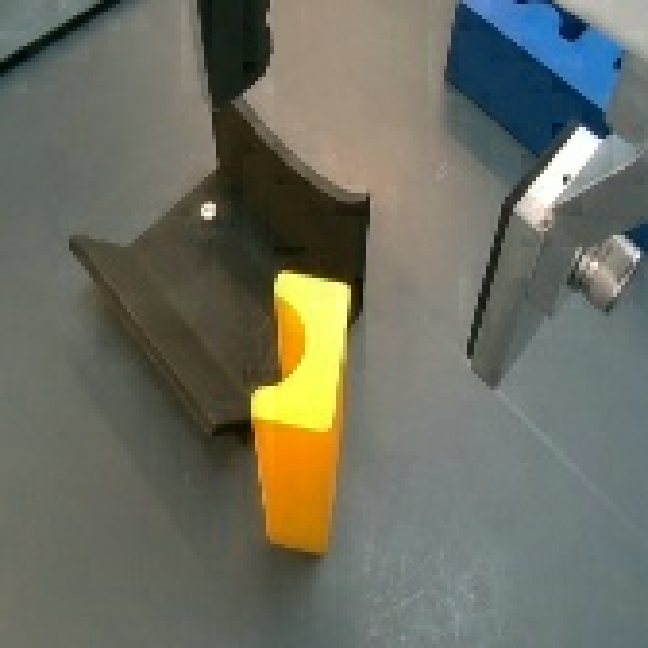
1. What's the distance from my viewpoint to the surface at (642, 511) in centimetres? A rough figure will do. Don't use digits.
Thirty centimetres
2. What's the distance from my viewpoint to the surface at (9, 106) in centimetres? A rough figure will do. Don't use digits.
Forty-two centimetres
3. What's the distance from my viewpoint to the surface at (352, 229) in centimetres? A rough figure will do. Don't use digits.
Thirty centimetres
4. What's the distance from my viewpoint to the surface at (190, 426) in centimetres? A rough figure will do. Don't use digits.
Thirty-two centimetres
